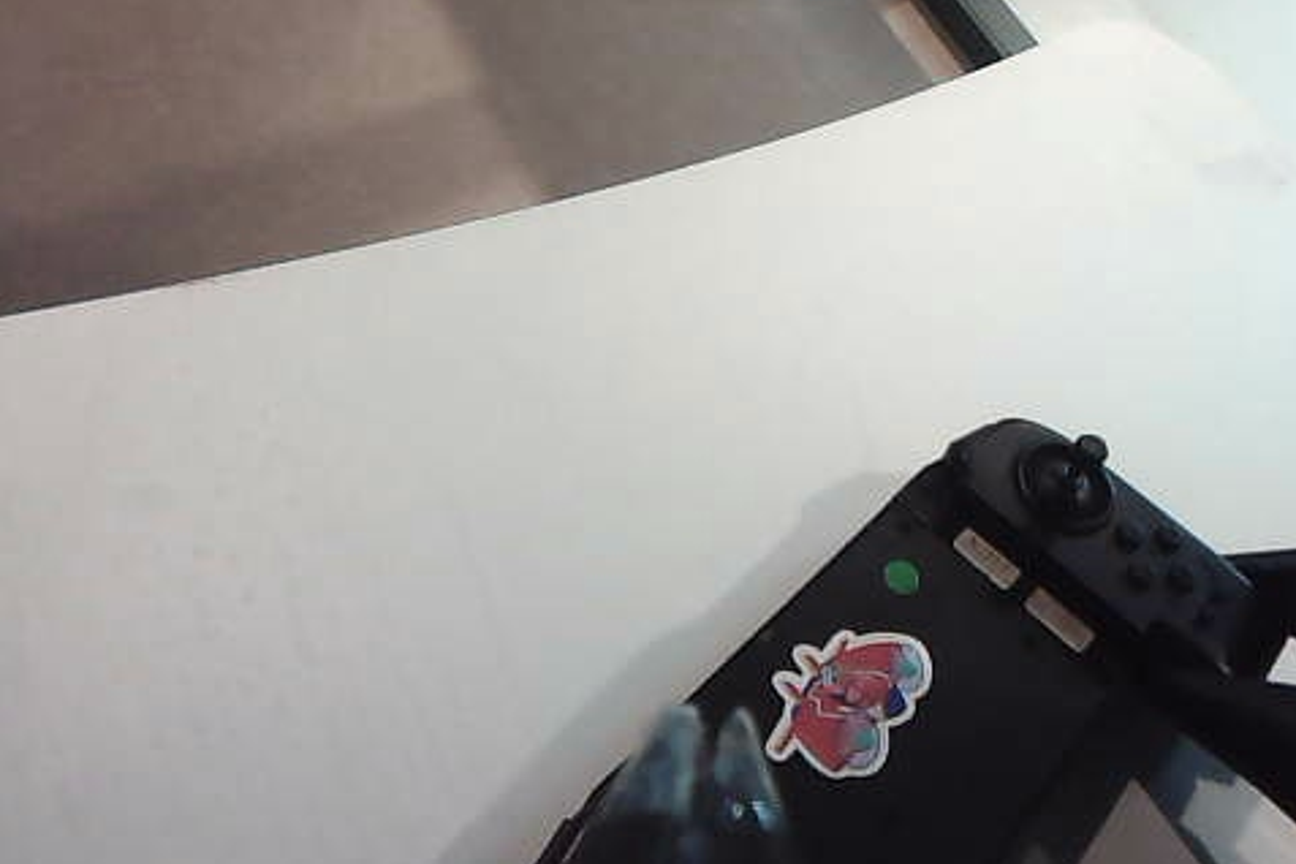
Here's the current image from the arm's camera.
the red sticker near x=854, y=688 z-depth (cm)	31.7
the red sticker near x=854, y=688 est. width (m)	0.035
